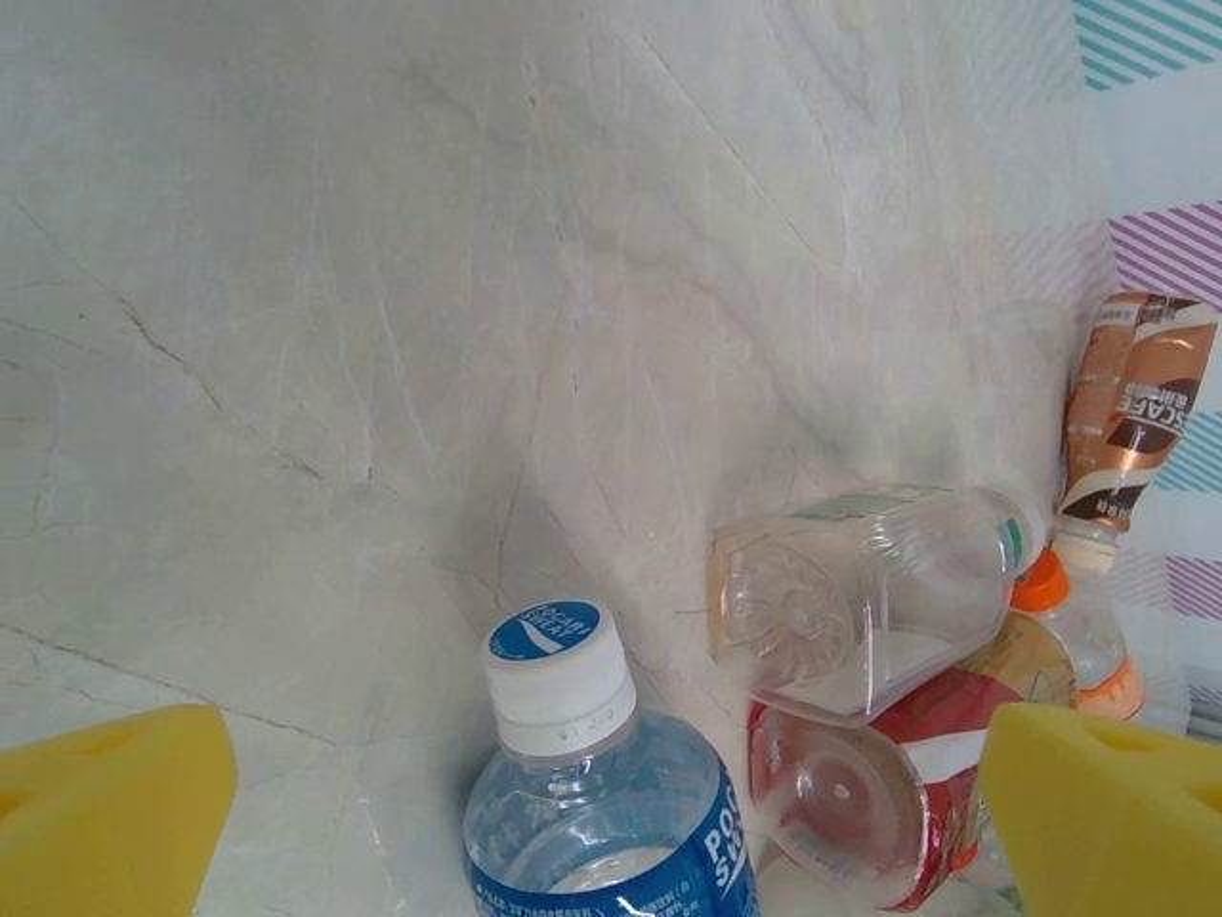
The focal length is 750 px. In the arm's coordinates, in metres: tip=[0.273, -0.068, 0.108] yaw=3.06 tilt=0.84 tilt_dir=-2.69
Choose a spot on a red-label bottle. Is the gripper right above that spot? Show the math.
Red-label bottle: at (858, 788)
Going straight down, the gripper lands at: (305, 609)
Offset right in the image ≈ 0.152 m
Offset up in the image ≈ -0.077 m
Image right, in the arm's axes = (cos(yaw), sin(yaw)) = (cos(3.06), sin(3.06)) = (-0.997, 0.082)
Image up, in the arm's axes = (-sin(yaw), cos(yaw)) = (-0.082, -0.997)
Move = offset right * image right + offset up * image up = 0.152 * (-0.997, 0.082) + (-0.077) * (-0.082, -0.997) = (-0.145, 0.089) m
Goal = tip + move = (0.273, -0.068) + (-0.145, 0.089) = (0.128, 0.021) m
Length of the move = sqrt((-0.145)^2 + 0.089^2) = 0.170 m
Lined up (within 0.02 m)? 0.170 >= 0.02, so no
